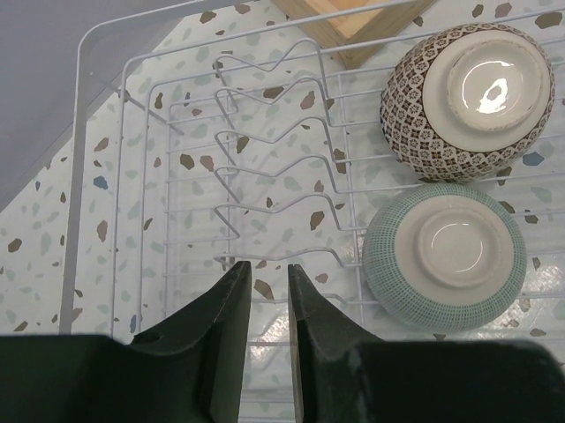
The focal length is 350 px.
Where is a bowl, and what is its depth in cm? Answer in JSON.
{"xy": [468, 100], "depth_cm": 20.8}
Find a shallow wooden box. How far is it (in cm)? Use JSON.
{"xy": [380, 24], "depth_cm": 29.4}
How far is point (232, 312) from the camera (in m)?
0.105
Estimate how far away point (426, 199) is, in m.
0.232
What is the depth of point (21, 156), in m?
0.401
